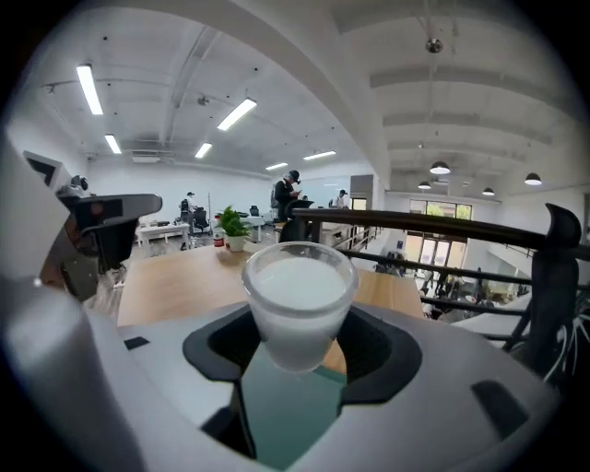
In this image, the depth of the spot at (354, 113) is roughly 4.3 feet.
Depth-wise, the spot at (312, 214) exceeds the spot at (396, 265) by 0.7 feet.
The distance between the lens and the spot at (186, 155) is 13.3 feet.
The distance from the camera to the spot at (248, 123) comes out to 11.2 feet.
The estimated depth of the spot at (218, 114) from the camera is 9.1 feet.
